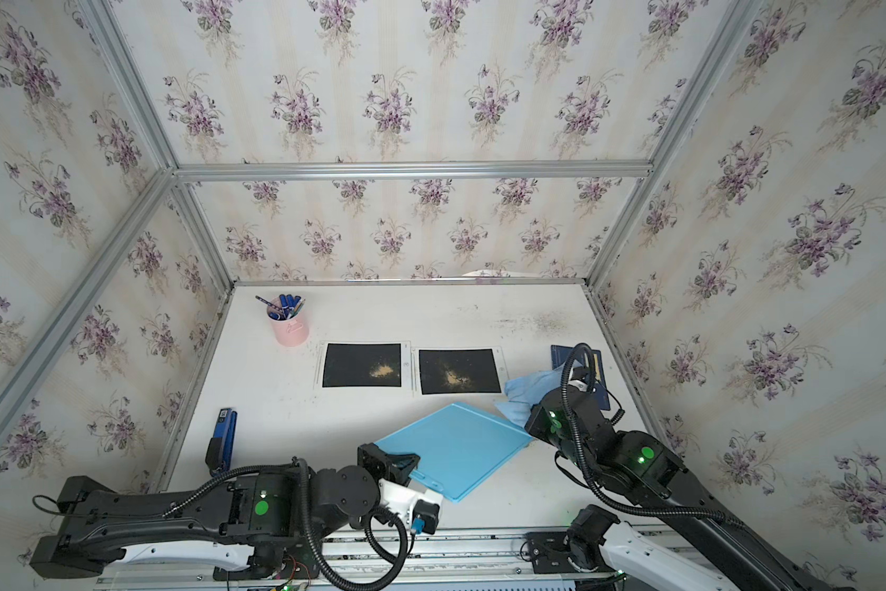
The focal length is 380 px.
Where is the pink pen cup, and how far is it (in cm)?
(292, 331), 101.9 cm
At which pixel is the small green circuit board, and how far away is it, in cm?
(287, 590), 71.1 cm
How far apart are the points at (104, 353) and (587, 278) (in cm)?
132.9
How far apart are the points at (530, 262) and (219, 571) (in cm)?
114.3
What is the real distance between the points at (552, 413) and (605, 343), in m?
0.656
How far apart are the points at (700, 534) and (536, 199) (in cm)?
85.2
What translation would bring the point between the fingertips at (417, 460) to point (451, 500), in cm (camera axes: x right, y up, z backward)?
4.3, -2.1, 9.5
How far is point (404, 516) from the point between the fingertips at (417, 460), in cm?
13.3
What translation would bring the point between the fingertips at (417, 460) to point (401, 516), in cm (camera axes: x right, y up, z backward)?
-2.7, -2.8, 12.7
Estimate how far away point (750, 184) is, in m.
0.746
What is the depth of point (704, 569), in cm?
53.8
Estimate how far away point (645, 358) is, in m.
1.052
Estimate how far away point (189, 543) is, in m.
0.562
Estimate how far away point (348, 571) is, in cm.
74.0
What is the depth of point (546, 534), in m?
0.773
